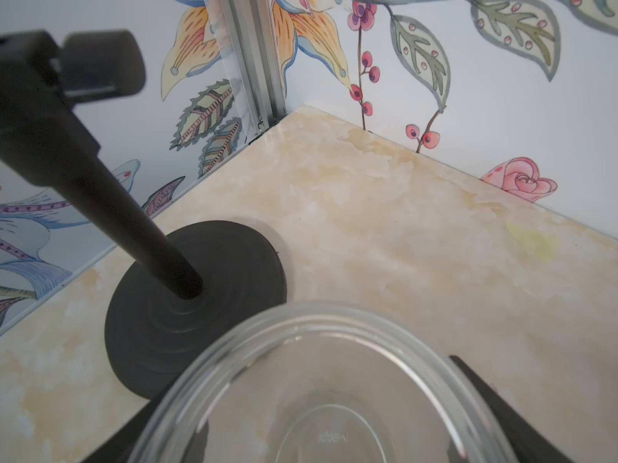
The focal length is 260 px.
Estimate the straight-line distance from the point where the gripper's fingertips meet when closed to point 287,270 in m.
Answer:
0.102

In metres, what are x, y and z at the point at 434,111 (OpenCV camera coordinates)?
(0.108, -0.096, 0.213)

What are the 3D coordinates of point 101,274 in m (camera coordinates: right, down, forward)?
(-0.153, 0.030, 0.206)

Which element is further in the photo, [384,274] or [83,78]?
[384,274]

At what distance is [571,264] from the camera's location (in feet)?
0.567

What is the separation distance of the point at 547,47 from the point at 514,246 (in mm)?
123

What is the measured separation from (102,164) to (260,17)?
9.75 inches

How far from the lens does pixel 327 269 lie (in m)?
0.190

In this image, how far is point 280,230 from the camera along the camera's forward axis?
0.212 metres

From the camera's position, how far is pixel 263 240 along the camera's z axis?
0.190 m

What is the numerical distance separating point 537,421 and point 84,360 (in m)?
0.263

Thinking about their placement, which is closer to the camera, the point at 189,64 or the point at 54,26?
the point at 54,26

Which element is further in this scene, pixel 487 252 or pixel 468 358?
pixel 487 252

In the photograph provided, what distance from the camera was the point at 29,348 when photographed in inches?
7.13

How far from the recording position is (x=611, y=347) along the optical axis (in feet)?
0.474

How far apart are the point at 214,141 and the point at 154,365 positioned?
23.8 cm

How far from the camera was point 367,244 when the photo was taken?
19.9cm

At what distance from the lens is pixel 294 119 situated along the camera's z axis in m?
0.293

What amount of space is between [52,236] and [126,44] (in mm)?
245

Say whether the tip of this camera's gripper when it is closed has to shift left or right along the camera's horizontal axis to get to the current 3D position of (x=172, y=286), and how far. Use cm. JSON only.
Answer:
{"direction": "left", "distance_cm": 8.4}

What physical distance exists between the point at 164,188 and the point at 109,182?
0.215m

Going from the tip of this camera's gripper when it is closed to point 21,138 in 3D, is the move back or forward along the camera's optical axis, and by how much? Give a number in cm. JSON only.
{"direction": "back", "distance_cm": 2.1}

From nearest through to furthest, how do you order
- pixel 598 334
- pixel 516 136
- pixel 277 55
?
pixel 598 334 → pixel 516 136 → pixel 277 55

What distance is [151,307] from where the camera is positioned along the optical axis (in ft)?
0.549

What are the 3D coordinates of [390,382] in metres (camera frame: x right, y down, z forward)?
(0.025, 0.042, 0.077)

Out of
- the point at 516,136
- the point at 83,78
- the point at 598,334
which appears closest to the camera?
the point at 83,78

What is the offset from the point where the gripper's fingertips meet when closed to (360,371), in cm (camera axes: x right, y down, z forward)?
(1.6, 1.1, 2.2)
